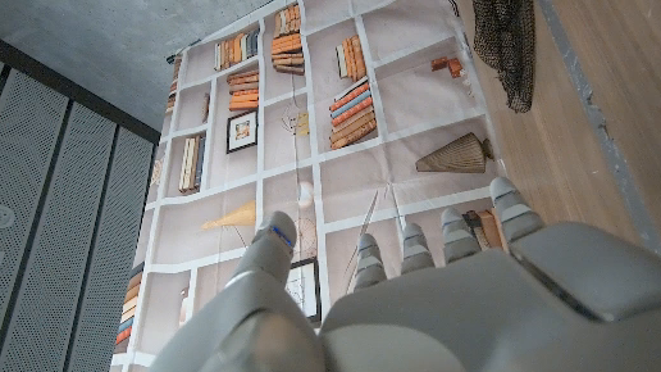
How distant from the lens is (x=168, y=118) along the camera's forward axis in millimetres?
914

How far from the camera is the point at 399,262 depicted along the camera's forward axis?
47.8 centimetres

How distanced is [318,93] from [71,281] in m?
1.193

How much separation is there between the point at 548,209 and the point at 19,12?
164.9 centimetres

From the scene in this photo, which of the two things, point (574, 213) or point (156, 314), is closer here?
point (574, 213)

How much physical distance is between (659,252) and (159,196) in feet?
2.960

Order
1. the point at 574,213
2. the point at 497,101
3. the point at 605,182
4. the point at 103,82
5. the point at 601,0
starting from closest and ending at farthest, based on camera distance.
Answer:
the point at 601,0, the point at 605,182, the point at 574,213, the point at 497,101, the point at 103,82

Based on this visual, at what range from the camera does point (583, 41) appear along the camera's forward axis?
21.8cm

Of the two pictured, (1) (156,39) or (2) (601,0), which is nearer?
(2) (601,0)

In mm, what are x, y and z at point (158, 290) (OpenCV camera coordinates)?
(-379, 214, 656)

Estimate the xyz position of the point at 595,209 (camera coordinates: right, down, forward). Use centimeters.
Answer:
(23.8, 2.0, 23.9)

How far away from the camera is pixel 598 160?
22.2 cm

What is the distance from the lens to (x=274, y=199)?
62.9 cm

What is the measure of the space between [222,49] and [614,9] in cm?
97.9

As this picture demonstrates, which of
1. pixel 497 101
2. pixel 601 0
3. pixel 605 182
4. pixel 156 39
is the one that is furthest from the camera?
pixel 156 39

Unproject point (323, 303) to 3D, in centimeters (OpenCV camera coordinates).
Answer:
(-1.1, 19.1, 50.0)

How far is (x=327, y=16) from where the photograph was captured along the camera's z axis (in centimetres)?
80.3

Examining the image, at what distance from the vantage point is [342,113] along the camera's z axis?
651 mm

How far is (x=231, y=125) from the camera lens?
78.3 centimetres

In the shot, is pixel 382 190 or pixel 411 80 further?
pixel 411 80

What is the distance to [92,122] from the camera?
1.386 meters

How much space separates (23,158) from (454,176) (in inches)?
59.05

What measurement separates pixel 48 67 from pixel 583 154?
1.801 m
